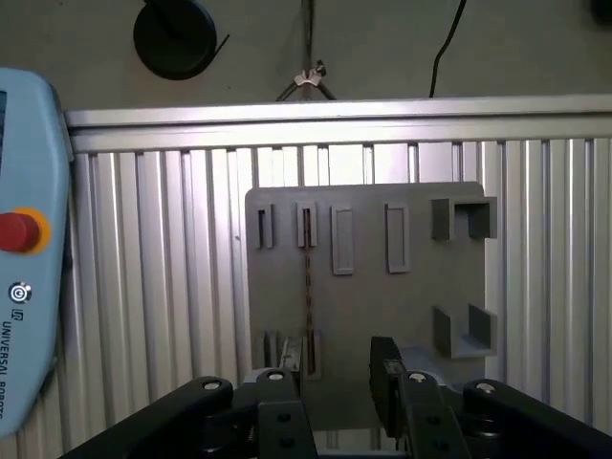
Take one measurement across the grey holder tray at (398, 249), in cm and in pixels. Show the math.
True span ≈ 20.4 cm
Edges: (249, 310), (483, 302)
Apparent span = √((483 - 249)² + (310 - 302)²) = 234 px
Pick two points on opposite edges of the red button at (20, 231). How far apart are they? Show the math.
True span ≈ 2.8 cm
Edges: (20, 213), (20, 251)
Apparent span = 251 - 213 = 38 px
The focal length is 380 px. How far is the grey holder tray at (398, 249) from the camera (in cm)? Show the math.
Depth = focal length × true span / apparent span = 380 × 20.4 / 234 = 33.1 cm
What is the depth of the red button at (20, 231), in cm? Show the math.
Depth = focal length × true span / apparent span = 380 × 2.8 / 38 = 28.0 cm
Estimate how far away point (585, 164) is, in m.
0.33
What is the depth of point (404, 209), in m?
0.32
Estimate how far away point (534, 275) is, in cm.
33.7
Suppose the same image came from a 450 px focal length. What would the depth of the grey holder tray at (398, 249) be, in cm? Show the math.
Depth = focal length × true span / apparent span = 450 × 20.4 / 234 = 39.2 cm
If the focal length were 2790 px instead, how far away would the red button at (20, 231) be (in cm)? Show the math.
Depth = focal length × true span / apparent span = 2790 × 2.8 / 38 = 205.6 cm
